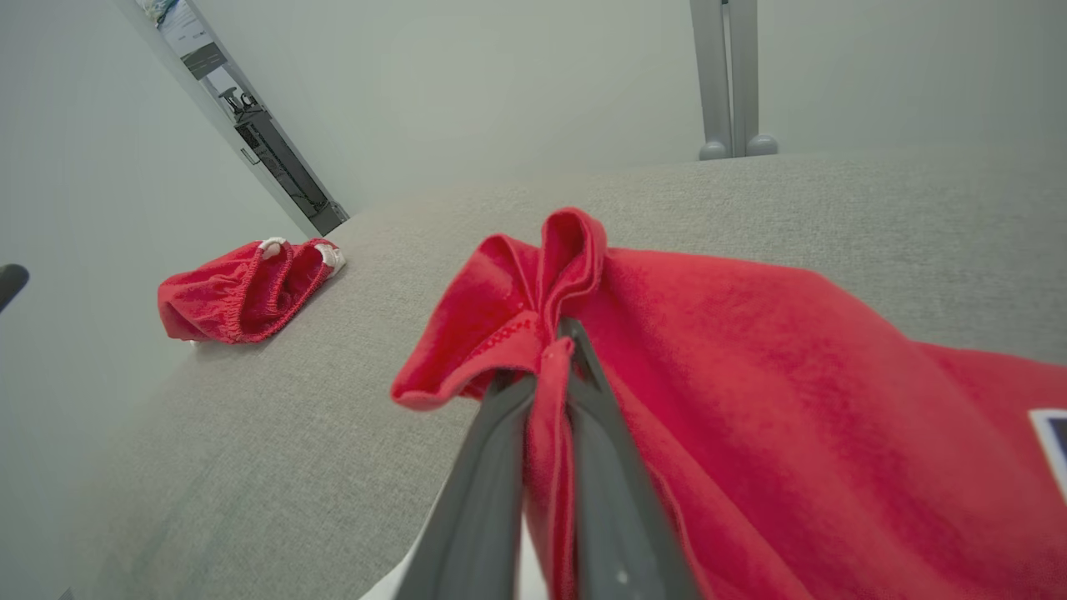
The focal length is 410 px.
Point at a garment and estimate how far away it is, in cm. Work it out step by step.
Position in the image: (231, 301)
Edges: (166, 330), (341, 254)
Size in the image = √((341 - 166)² + (330 - 254)²) = 191 px
True size ≈ 16.9 cm
Depth = focal length · true size / size in the image = 410 · 16.9 / 191 = 36.3 cm
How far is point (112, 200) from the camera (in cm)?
64.5
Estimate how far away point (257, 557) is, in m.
0.21
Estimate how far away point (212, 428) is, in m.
0.30
